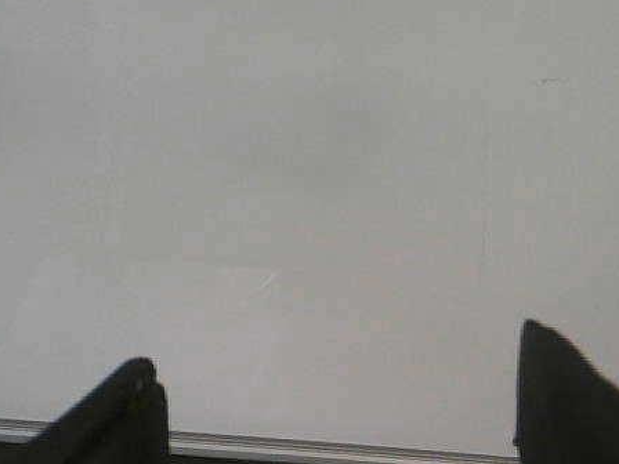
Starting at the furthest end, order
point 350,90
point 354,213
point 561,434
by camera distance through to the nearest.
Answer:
point 354,213 > point 350,90 > point 561,434

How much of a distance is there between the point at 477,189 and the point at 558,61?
0.08m

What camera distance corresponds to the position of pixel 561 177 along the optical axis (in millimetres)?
358

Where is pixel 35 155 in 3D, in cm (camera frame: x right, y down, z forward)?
(-14.8, -4.2, 37.5)

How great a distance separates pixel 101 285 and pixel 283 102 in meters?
0.16

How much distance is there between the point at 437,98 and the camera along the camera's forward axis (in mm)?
347

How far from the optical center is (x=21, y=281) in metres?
0.41

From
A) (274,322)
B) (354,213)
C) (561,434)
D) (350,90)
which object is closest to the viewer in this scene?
(561,434)

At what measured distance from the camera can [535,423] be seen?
10.7cm

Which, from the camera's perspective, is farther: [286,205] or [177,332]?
[177,332]

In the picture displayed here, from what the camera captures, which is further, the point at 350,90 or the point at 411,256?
the point at 411,256

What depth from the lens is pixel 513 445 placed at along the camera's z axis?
0.43 meters

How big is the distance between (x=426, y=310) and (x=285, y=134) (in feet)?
0.43

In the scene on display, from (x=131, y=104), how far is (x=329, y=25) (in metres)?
0.11

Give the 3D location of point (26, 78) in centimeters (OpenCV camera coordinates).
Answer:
(-14.6, -8.0, 35.8)

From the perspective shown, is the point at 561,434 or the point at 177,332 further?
the point at 177,332

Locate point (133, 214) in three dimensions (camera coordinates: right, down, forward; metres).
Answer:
(-0.099, -0.010, 0.386)

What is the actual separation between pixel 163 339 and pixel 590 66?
0.934ft

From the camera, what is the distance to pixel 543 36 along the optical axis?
33.0 centimetres

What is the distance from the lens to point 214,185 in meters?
0.38

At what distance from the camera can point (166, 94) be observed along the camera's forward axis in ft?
1.17

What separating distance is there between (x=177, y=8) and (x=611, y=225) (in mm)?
255

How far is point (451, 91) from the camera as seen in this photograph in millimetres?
345
